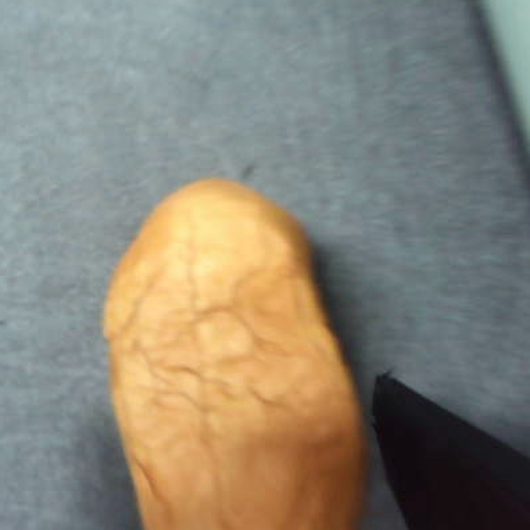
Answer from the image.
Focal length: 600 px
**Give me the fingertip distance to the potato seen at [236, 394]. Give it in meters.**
About 0.013 m.

